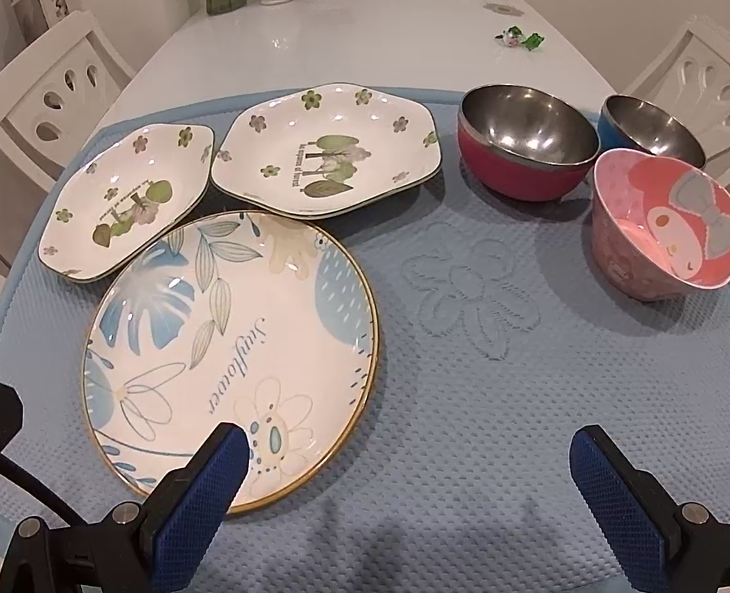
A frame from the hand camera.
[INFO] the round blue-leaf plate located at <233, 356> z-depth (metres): 0.240
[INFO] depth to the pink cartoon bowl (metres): 0.269
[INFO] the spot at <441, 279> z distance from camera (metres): 0.272
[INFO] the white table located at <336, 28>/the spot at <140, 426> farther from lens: white table located at <336, 28>
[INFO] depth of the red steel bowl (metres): 0.310
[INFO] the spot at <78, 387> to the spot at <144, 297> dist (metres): 0.088
